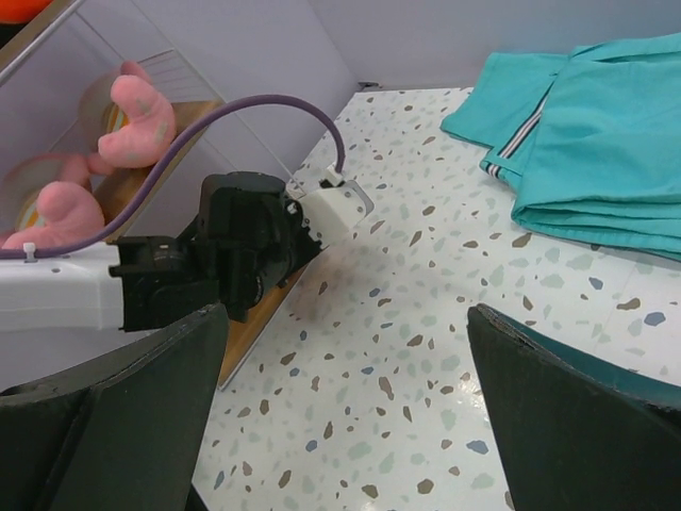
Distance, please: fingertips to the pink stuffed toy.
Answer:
~39.4 centimeters
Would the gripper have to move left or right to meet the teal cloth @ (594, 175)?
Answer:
right
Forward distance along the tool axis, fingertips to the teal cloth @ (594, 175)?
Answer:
~25.0 centimeters
